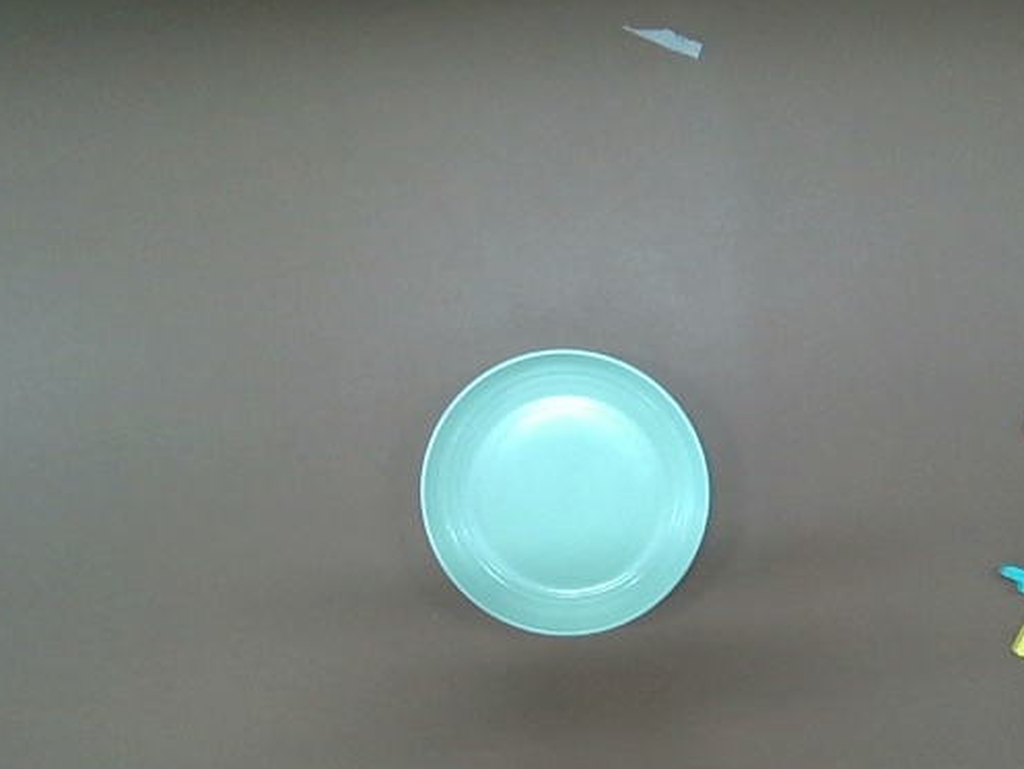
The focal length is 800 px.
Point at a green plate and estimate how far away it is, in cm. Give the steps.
Location: (565, 493)
Opposite edges: (421, 493), (709, 493)
Size in the image = 709 - 421 = 288 px
Actual size: about 19.8 cm
Depth = focal length * actual size / size in the image = 800 * 19.8 / 288 = 55.0 cm
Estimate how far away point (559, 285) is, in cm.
55.7
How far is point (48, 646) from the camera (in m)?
0.588
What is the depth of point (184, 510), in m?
0.576
